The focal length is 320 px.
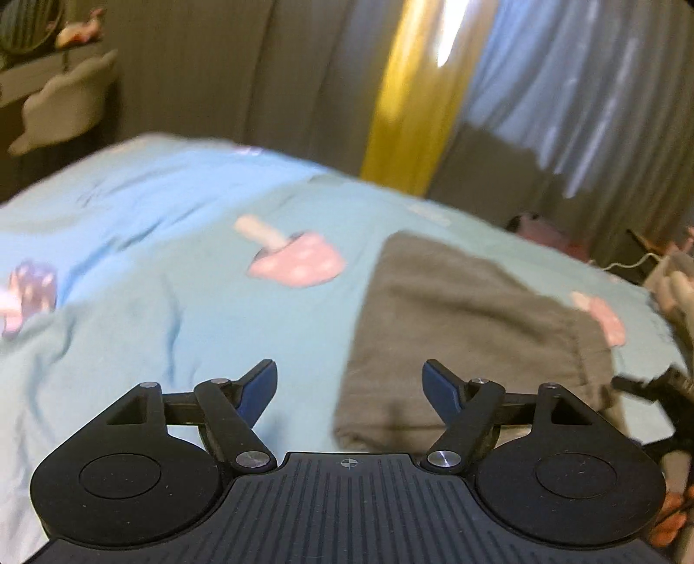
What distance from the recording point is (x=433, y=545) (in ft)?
0.125

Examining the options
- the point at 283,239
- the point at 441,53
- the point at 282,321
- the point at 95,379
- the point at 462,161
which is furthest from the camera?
the point at 462,161

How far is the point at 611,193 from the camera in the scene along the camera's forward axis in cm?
107.8

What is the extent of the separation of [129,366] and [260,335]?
127 mm

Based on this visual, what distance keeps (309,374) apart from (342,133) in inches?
41.36

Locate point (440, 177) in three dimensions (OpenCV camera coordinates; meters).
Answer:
(0.375, -0.448, 1.221)

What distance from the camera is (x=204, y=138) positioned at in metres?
1.097

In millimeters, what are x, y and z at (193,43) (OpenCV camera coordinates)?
(-577, -909, 840)

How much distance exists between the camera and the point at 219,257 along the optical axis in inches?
13.83

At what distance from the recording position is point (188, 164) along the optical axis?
47.4cm

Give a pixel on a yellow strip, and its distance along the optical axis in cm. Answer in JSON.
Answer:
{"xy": [412, 87], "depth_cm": 97.9}

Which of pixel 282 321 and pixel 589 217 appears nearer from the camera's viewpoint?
pixel 282 321

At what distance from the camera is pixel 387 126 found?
1.089 m

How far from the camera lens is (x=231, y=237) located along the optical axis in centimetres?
37.8

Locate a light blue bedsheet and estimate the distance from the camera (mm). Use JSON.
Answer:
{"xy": [173, 303], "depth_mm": 289}

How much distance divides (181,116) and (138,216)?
0.977 metres

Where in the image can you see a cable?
[632,266]

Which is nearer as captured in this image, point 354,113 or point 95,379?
point 95,379

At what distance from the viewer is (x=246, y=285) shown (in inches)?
13.11

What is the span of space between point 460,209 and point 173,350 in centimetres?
126.9
